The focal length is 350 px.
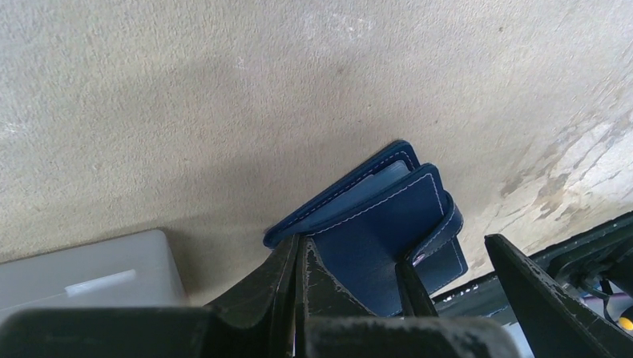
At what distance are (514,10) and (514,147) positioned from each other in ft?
0.260

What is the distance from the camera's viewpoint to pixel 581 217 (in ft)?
0.937

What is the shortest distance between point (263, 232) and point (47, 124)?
0.087m

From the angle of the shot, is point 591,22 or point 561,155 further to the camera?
point 561,155

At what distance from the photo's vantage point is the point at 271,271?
0.326 ft

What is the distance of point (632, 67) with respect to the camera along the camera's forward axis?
181 mm

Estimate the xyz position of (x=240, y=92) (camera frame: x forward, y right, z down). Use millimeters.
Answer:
(111, -24, -28)

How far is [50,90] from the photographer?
0.091 meters

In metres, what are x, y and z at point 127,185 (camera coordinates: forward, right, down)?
(0.115, -0.064, 0.002)

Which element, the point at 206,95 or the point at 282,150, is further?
the point at 282,150

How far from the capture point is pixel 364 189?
0.154m

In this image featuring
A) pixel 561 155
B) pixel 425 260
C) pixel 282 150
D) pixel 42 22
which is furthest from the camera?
pixel 561 155

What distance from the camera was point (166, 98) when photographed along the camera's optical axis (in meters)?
0.103

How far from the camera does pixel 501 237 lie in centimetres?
16.0

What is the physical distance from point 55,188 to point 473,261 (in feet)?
0.848

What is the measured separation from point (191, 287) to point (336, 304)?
0.105m

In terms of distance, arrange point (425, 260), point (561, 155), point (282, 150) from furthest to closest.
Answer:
point (561, 155), point (425, 260), point (282, 150)

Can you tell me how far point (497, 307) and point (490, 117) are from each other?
0.782ft

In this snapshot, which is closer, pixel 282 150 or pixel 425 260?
pixel 282 150

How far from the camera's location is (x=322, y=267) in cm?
10.5

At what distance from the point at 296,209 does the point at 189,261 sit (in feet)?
0.168

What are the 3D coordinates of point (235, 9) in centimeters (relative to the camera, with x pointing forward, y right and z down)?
(9.6, -2.2, -4.7)

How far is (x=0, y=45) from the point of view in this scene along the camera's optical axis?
8.1 centimetres
